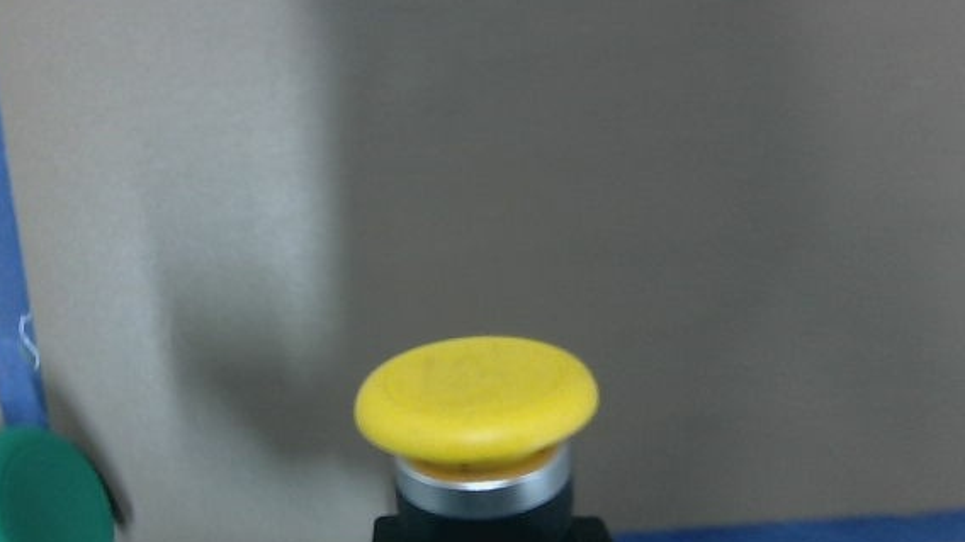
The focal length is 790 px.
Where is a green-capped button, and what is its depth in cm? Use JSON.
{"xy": [31, 513], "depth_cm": 15.0}
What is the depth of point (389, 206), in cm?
16.5
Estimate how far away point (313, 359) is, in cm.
17.1
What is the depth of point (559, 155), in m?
0.164
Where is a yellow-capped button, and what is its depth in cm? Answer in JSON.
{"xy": [468, 400], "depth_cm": 13.5}
